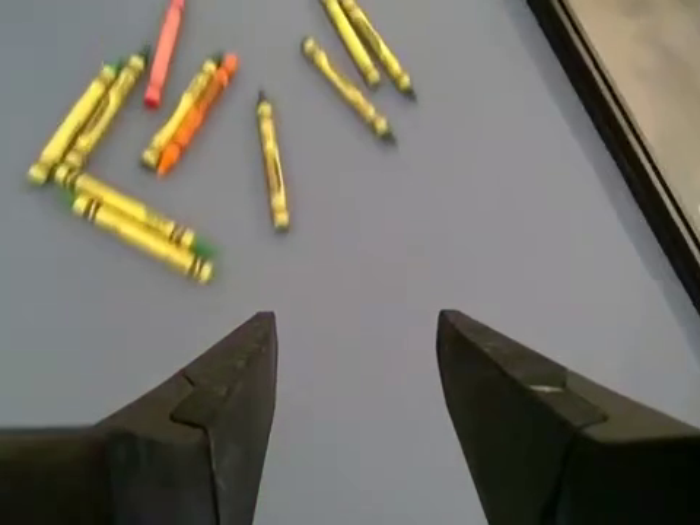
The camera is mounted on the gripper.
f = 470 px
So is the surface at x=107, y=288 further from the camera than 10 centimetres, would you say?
Yes.
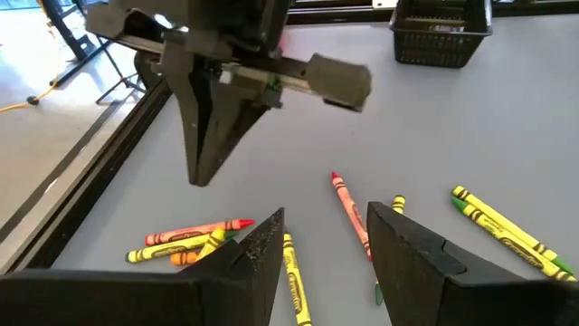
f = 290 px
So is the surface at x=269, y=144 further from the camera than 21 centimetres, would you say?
Yes.
